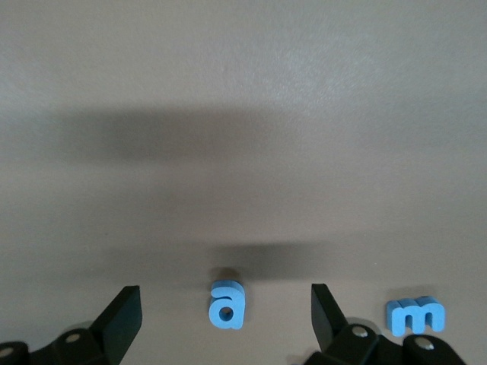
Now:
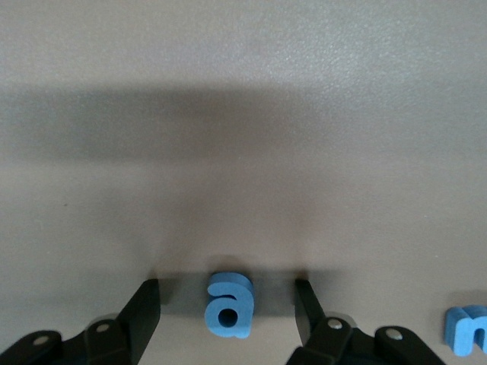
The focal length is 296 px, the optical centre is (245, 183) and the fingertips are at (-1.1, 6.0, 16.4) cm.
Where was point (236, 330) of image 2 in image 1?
[232, 323]
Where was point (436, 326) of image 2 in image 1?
[380, 315]
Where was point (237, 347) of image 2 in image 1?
[233, 336]
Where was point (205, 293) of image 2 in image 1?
[208, 295]
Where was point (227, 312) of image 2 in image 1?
[225, 310]
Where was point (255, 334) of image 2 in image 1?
[246, 326]
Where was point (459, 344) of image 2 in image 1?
[395, 328]
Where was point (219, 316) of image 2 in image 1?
[219, 313]
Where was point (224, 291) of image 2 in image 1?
[223, 294]
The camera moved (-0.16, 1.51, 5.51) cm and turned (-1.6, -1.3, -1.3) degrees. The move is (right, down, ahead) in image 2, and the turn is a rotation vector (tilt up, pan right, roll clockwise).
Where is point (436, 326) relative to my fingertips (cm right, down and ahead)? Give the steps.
In image 1: (380, 315)
Lens distortion: small
Without the rotation = (380, 315) rotated by (1.6, 1.3, 1.3) degrees = (384, 310)
Shift in x = 384 - 436 = -52 px
Pixels from centre = 384 - 245 = 139 px
Depth = (focal length × move right - pixels from centre × move ahead) / shift = (296 × (-0.16) - 139 × 5.51) / (-52) = (-47.36 - 765.89) / (-52) = -813.25 / (-52) = 15.6 cm
Right of the camera ≈ 10.2 cm
Down from the camera ≈ 7.7 cm
From the fingertips = (right, down, depth) - fingertips = (10.2, 7.7, 15.6) - (-1.1, 6.0, 16.4) = (11.3, 1.7, -0.8) cm
Would the fingertips close on that exact spot? no
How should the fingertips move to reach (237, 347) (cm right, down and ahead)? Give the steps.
In image 1: (233, 336)
Lens distortion: small
Without the rotation = (233, 336) rotated by (1.6, 1.3, 1.3) degrees = (237, 325)
Shift in y = 325 - 347 = -22 px
Pixels from centre = 325 - 183 = 142 px
Depth = (focal length × move down - pixels from centre × move ahead) / shift = (296 × 1.51 - 142 × 5.51) / (-22) = (446.96 - 782.42) / (-22) = -335.46 / (-22) = 15.2 cm
Right of the camera = (x - centre x) × depth / focal length = (237 - 245) × 15.2 / 296 = -0.4 cm
Down from the camera = (y - centre y) × depth / focal length = (347 - 183) × 15.2 / 296 = 8.4 cm
From the fingertips = (right, down, depth) - fingertips = (-0.4, 8.4, 15.2) - (-1.1, 6.0, 16.4) = (0.7, 2.4, -1.2) cm
Would the fingertips close on that exact spot? no
